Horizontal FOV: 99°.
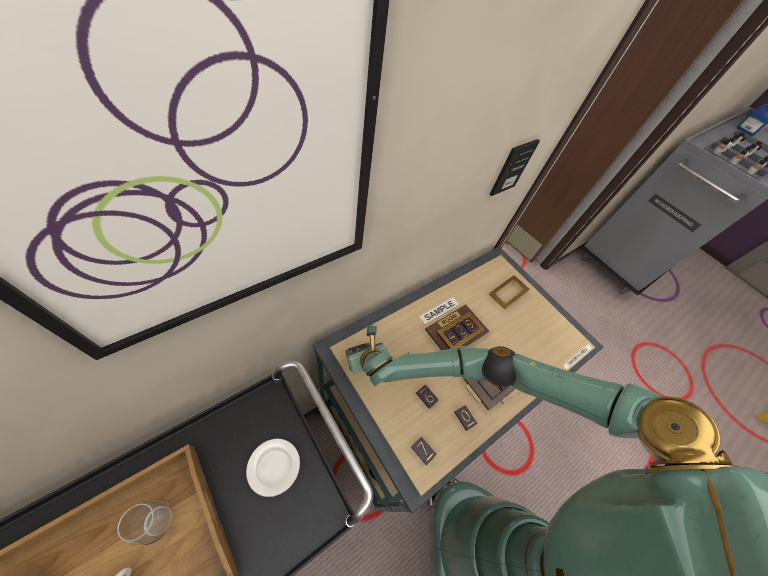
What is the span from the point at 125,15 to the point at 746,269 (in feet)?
13.223

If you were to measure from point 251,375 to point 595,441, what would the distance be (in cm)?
190.4

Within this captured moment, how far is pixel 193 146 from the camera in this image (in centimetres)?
40.5

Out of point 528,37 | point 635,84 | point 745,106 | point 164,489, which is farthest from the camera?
point 745,106

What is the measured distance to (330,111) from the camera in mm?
477

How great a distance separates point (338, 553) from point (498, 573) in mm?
793

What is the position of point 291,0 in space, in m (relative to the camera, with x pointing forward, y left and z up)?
(0.352, 0.099, 0.309)

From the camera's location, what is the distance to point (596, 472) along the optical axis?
1757 millimetres

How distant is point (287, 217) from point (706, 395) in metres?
2.827

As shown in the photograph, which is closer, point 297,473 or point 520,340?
point 297,473

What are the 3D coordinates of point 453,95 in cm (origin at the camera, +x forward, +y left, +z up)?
(61.3, -13.0, 35.9)

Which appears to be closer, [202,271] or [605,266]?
[202,271]

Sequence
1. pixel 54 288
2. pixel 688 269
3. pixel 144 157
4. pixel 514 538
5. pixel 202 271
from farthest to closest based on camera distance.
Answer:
pixel 688 269 > pixel 514 538 > pixel 202 271 > pixel 54 288 > pixel 144 157

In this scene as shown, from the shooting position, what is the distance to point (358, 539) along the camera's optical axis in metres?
1.469

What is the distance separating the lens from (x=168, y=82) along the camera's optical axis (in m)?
0.344

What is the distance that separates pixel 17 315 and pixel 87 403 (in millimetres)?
310

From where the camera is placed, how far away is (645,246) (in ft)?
7.139

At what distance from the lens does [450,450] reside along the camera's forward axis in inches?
35.96

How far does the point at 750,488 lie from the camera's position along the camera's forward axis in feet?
1.462

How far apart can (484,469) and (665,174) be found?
6.508 feet

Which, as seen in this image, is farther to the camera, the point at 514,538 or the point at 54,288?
the point at 514,538

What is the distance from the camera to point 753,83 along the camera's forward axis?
1.910 meters

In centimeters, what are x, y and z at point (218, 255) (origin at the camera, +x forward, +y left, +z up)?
(55.7, 28.1, 5.5)
